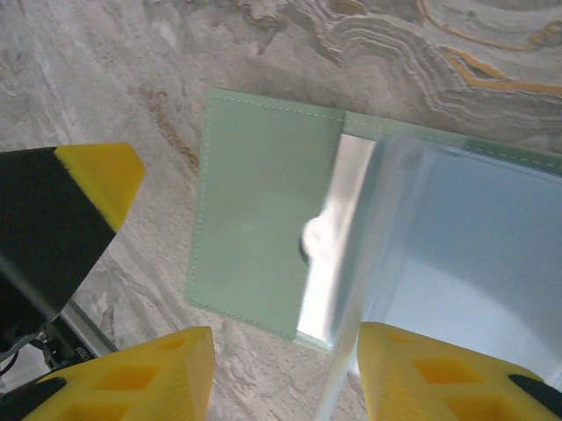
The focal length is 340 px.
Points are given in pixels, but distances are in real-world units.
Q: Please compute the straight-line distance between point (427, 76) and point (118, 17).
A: Roughly 192 mm.
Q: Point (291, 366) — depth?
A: Point (291, 366) sits about 174 mm away.
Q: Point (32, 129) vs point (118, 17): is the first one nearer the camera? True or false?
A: false
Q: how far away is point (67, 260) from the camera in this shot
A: Its depth is about 115 mm.
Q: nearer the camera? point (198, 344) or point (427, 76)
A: That's point (198, 344).
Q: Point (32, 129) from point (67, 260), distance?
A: About 281 mm.
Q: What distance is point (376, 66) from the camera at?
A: It's about 123 mm away.
